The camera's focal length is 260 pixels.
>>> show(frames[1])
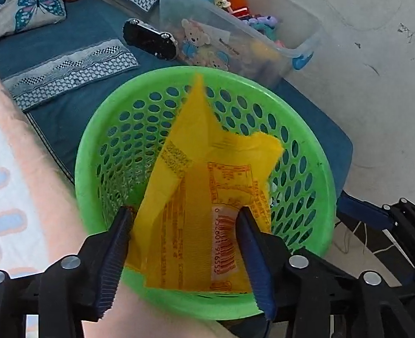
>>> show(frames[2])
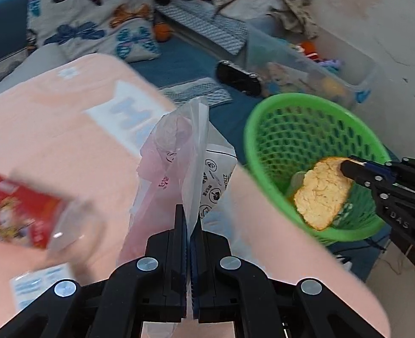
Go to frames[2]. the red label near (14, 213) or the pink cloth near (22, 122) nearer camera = red label
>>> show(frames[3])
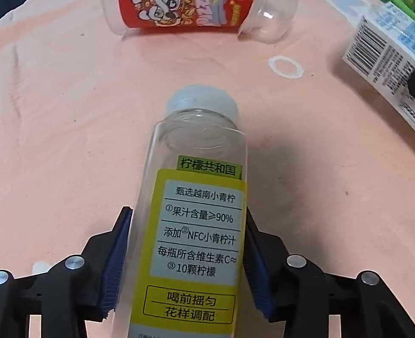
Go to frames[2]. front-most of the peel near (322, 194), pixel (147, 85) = peel near (322, 194)
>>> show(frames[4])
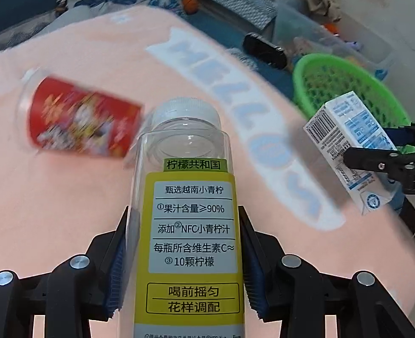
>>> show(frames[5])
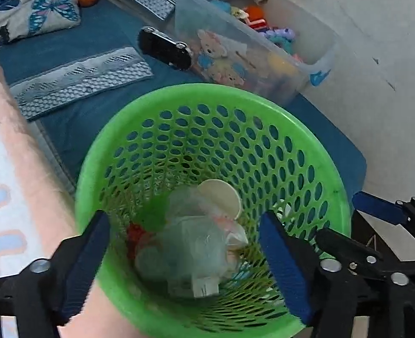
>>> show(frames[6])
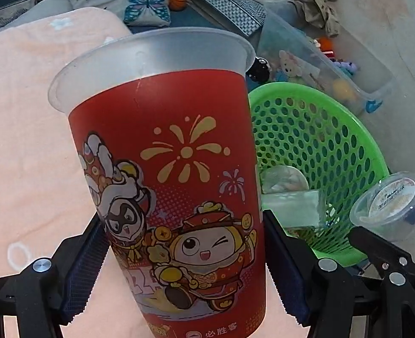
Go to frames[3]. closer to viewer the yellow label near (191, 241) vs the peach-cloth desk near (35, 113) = yellow label
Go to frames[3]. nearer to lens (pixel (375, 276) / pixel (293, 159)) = pixel (375, 276)
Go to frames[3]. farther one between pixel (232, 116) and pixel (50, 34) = pixel (50, 34)
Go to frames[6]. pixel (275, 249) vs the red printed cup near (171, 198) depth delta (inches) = 0.8
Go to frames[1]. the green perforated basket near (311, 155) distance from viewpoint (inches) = 11.7
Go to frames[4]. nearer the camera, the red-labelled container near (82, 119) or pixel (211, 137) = pixel (211, 137)
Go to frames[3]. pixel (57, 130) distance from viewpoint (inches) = 6.7
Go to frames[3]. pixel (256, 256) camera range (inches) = 3.5
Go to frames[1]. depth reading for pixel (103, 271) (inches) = 3.1
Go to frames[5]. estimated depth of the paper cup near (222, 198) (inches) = 15.8
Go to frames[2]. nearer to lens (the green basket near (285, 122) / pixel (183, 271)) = pixel (183, 271)
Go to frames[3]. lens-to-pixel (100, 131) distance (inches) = 6.6
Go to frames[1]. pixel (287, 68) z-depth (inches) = 23.7
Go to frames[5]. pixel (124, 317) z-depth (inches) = 6.6
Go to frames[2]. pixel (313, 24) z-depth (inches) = 30.7
